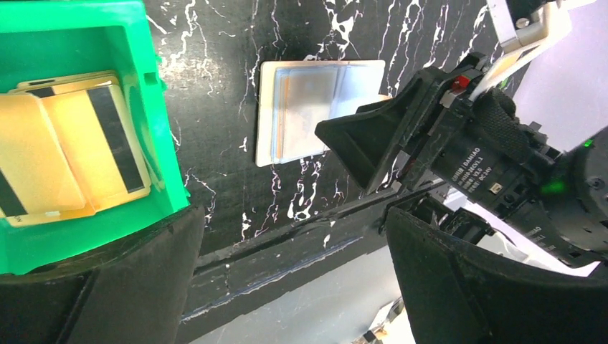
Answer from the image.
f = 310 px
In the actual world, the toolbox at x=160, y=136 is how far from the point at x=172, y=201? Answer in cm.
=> 4.6
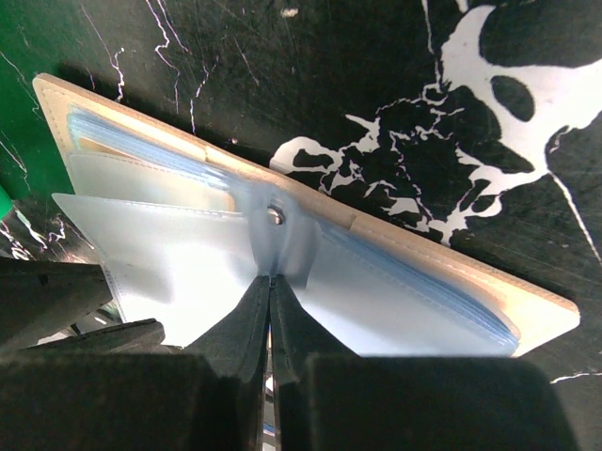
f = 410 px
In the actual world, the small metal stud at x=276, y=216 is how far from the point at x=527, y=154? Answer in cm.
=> 6.2
